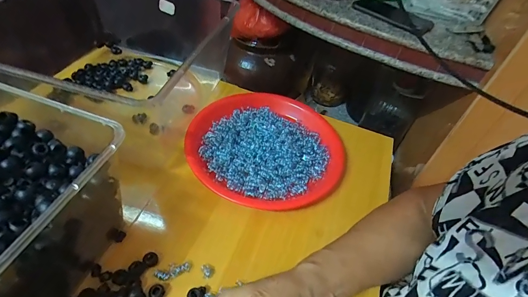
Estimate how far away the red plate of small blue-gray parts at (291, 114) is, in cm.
45.4
